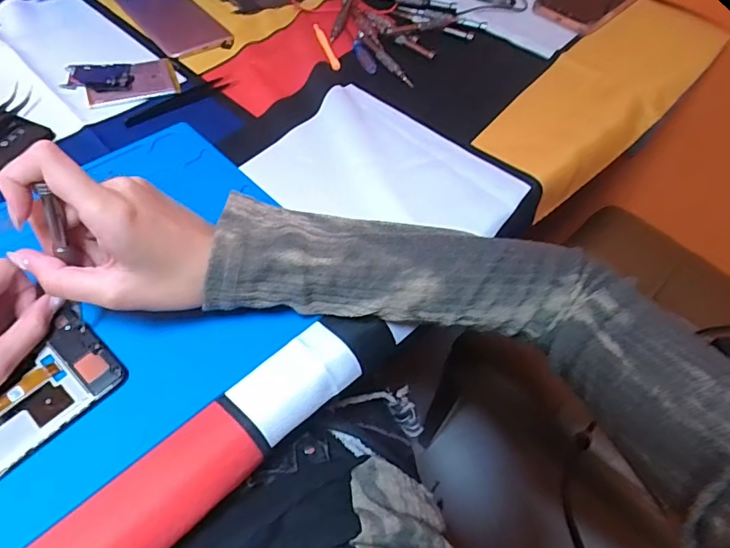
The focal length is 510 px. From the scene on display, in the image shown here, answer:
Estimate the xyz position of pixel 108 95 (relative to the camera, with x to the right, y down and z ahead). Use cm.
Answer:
(-23.5, -16.4, 44.9)

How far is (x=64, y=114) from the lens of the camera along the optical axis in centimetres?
42.8

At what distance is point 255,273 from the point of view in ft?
0.961

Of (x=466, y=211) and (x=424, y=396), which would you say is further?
(x=424, y=396)

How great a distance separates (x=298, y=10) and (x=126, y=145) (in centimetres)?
27.9

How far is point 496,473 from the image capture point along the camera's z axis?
94.9 cm

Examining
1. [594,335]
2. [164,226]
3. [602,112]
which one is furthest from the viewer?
[602,112]

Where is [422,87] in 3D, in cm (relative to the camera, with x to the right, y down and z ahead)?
(5.7, -18.6, 49.9)

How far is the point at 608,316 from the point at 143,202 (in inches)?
10.95

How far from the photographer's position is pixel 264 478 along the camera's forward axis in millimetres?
367

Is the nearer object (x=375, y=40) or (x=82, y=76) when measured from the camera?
(x=82, y=76)

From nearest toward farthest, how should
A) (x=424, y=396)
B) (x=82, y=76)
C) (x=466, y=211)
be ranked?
(x=466, y=211) → (x=82, y=76) → (x=424, y=396)

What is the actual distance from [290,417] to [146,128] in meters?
0.283

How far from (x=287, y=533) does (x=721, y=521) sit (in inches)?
9.10

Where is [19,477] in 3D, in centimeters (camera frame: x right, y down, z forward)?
(-18.1, 10.6, 26.1)

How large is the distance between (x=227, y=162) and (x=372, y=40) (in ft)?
0.772

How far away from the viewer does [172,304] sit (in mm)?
282

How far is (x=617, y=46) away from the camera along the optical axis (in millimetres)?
577

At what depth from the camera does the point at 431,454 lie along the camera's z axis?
106.6cm

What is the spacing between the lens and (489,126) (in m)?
0.487

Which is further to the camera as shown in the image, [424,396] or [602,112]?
[424,396]

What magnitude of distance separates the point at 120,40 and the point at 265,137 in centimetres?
21.3

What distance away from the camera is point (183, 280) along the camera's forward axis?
0.280 m
